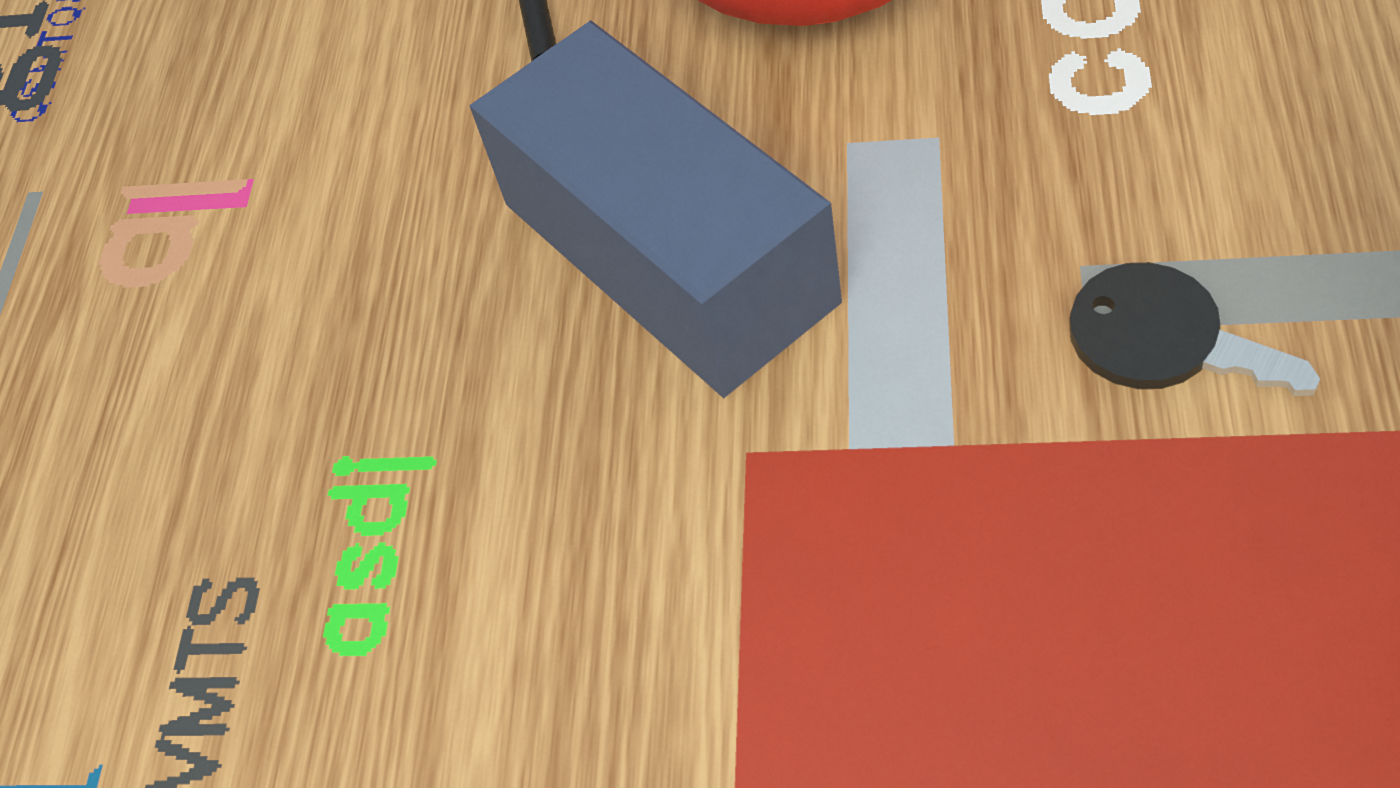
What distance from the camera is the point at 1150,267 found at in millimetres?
296

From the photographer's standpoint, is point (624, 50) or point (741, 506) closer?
point (741, 506)

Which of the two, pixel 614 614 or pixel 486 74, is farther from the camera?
pixel 486 74

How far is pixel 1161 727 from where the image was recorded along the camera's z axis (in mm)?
252

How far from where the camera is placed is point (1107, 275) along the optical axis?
0.297 metres

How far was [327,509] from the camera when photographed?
29.6cm

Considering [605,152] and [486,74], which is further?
[486,74]

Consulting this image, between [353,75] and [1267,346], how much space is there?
20.3cm

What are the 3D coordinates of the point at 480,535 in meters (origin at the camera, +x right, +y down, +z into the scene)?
(-0.039, 0.025, 0.288)

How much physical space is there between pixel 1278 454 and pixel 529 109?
5.83 inches

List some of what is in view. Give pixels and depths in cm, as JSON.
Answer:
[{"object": "key", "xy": [1169, 334], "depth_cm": 28.8}]

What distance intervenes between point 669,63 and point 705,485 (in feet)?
0.349

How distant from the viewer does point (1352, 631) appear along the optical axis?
25.6 cm

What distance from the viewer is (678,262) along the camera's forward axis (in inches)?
10.84

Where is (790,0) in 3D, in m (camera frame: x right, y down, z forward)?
(0.018, -0.077, 0.315)

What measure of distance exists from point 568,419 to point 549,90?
0.062 m

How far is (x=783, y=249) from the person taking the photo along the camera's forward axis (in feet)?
0.913

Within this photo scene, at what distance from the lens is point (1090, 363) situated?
28.8cm
